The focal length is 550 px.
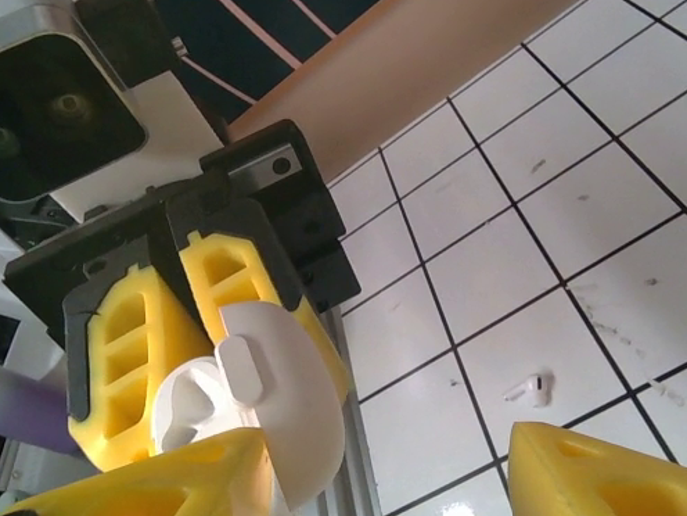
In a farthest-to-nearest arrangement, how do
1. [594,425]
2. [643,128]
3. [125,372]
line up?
[643,128]
[594,425]
[125,372]

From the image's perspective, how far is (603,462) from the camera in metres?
0.072

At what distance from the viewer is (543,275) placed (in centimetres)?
42.4

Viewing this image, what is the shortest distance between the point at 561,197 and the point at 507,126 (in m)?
0.121

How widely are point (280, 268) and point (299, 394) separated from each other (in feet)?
0.138

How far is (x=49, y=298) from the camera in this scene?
167mm

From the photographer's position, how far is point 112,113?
13.6 cm

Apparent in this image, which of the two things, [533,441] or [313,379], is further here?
[313,379]

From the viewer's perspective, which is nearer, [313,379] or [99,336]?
[313,379]

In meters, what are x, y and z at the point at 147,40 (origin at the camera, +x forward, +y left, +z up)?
(0.141, 0.050, 0.055)

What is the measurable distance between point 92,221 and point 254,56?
0.520 metres

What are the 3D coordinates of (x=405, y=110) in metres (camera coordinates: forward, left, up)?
(0.680, -0.078, 0.185)

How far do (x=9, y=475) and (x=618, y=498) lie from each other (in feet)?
2.964

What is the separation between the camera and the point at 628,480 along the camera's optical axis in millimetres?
67

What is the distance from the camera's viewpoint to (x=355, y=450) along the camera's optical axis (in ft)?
1.471

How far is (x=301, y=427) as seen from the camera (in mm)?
103

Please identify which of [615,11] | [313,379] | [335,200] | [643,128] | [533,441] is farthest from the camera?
[335,200]

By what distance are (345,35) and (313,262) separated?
523 mm

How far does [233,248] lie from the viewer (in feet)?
0.479

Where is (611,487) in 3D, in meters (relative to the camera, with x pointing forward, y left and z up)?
(0.067, -0.034, -0.029)

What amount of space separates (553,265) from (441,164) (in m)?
0.195

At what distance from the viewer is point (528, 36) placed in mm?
596

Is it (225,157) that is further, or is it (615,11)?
(615,11)
